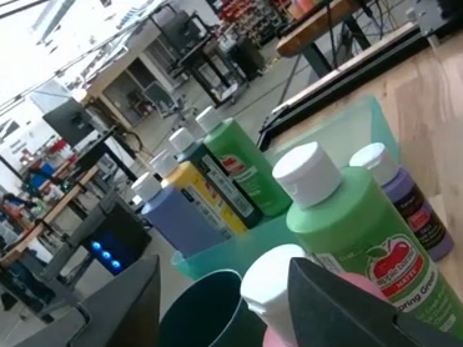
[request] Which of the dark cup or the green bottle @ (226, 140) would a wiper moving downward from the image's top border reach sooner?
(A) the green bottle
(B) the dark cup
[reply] A
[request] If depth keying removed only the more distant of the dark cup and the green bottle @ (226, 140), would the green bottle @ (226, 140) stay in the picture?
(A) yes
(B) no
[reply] B
